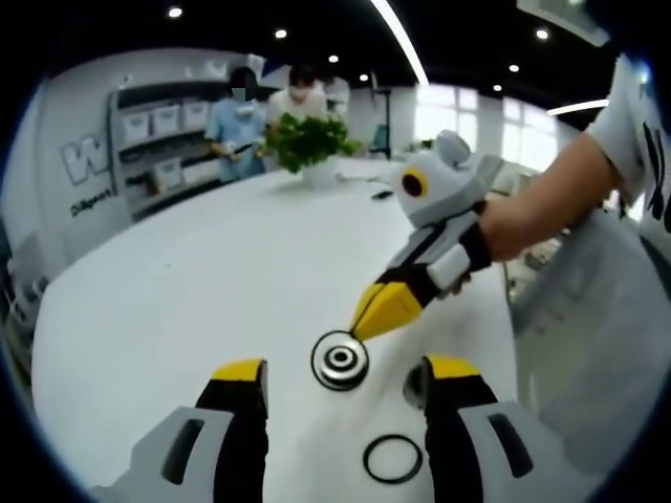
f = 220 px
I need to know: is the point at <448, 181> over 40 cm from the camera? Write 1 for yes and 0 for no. 0
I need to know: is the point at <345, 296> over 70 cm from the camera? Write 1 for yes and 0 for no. 0
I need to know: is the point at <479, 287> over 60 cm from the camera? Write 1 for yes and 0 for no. 0
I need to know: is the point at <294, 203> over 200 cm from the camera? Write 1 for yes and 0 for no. 0
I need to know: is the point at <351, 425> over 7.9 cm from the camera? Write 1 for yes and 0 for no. 1
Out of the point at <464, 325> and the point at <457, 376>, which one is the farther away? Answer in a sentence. The point at <464, 325> lies farther out.
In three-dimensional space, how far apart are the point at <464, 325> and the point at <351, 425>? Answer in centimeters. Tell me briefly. Best guess: 17.4 cm.
